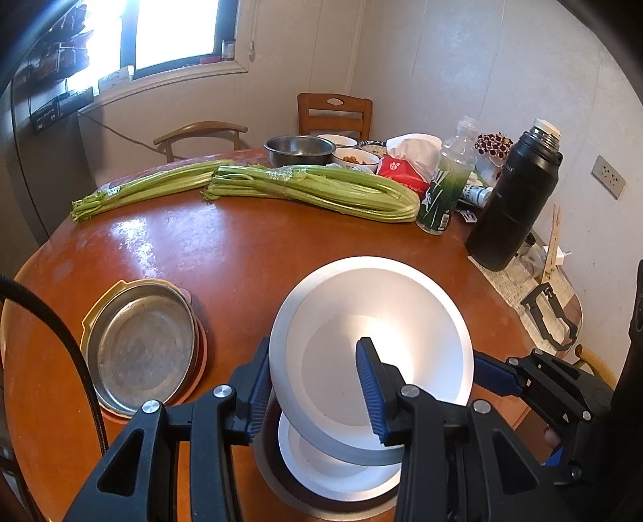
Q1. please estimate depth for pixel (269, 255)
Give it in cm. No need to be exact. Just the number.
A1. 34

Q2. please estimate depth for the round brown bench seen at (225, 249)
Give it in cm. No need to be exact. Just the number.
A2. 34

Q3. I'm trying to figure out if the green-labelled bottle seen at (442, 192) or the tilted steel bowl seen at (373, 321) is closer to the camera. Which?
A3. tilted steel bowl

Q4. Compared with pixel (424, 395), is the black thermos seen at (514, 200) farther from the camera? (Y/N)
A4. Y

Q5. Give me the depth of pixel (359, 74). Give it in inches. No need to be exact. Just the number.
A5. 40

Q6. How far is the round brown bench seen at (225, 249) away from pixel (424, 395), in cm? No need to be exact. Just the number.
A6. 33

